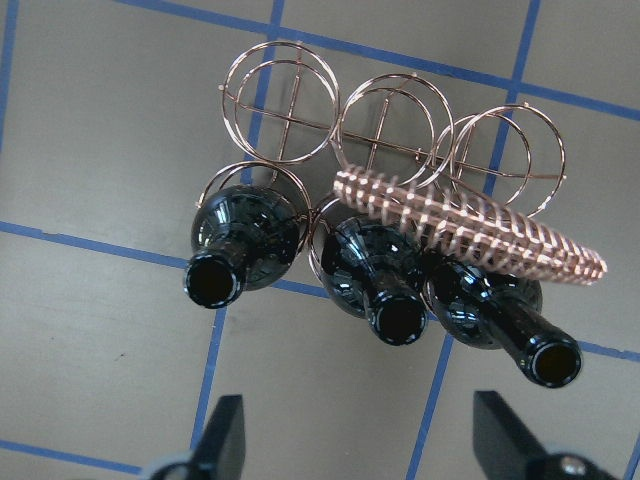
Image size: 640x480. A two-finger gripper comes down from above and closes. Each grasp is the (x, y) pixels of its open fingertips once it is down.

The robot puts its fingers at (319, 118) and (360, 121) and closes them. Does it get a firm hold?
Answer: Yes

